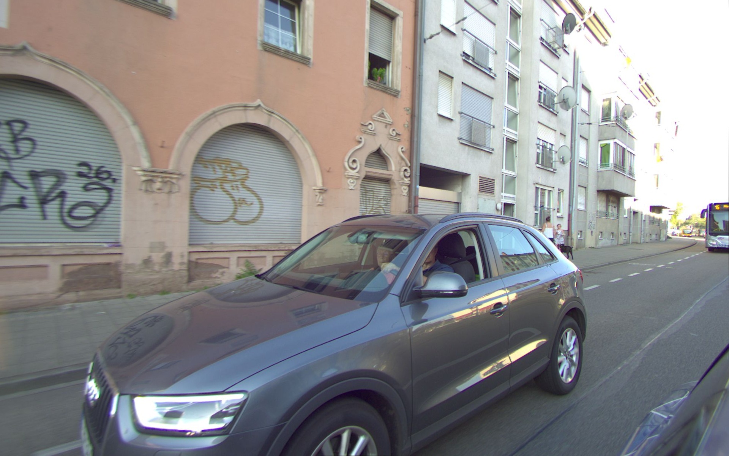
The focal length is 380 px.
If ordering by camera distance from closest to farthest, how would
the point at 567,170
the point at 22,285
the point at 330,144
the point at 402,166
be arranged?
the point at 22,285 < the point at 330,144 < the point at 402,166 < the point at 567,170

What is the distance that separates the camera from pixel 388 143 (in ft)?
34.1

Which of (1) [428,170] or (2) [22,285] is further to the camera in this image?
(1) [428,170]

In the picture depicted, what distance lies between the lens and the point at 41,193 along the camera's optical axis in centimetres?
599

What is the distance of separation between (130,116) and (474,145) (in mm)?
10534

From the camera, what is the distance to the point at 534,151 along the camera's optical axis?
54.6ft

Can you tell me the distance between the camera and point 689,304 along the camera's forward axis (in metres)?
6.99

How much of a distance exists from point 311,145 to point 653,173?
1435 inches

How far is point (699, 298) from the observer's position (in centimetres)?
773

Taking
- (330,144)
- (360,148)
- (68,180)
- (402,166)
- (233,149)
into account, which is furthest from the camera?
(402,166)

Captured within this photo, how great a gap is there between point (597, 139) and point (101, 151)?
81.4 ft

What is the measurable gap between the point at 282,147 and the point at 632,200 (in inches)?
1188

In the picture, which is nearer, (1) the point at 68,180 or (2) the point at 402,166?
(1) the point at 68,180

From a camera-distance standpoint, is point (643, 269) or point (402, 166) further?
point (643, 269)

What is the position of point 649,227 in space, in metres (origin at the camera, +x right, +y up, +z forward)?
(25.11, -0.28, 32.72)

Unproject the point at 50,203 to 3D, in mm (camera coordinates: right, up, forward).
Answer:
(-4957, 316, 6038)

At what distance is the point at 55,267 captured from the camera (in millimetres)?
5938

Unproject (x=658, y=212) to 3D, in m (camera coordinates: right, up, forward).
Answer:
(28.61, 1.04, 36.02)

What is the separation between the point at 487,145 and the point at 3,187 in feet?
43.4

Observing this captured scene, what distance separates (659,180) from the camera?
3338cm

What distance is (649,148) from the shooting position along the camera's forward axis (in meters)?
32.5

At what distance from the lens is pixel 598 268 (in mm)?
12583

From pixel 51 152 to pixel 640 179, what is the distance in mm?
36533
